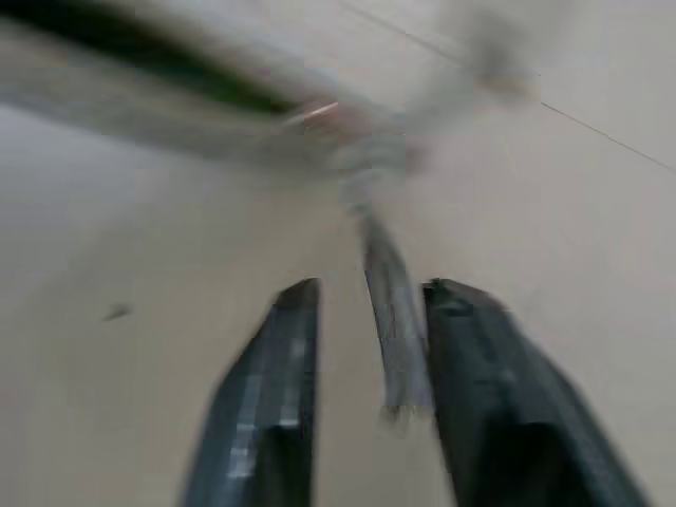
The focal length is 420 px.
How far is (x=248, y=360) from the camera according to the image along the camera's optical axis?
0.068m

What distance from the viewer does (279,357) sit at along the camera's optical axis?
6.8 cm

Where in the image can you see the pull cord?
(394,318)

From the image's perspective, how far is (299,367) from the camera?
6.7 cm

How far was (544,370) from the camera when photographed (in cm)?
6.5

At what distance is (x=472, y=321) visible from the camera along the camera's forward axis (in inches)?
2.90

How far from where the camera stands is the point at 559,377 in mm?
65

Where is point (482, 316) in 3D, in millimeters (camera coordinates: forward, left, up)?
(75, -27, -11)

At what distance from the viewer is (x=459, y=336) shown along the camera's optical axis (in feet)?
0.236

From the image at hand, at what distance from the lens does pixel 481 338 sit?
7.0 cm
